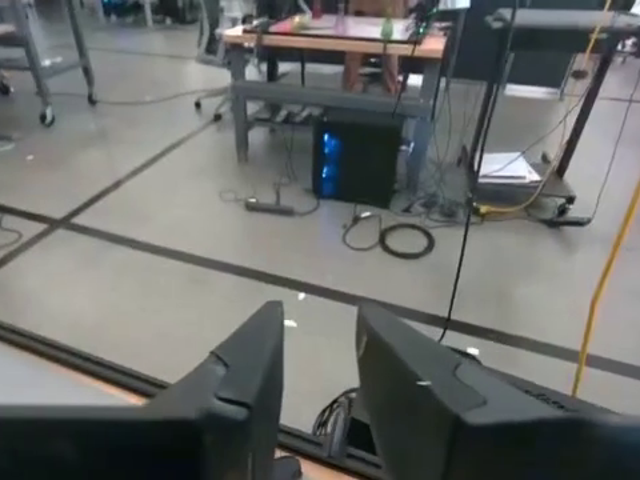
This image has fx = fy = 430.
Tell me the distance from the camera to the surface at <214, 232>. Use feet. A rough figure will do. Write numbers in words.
Seven feet
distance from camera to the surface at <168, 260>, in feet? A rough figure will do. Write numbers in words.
Seven feet
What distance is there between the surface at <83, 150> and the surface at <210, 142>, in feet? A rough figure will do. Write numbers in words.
Three feet
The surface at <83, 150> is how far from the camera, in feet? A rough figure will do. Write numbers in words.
Ten feet
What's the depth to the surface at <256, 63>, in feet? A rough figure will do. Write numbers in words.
Nine feet
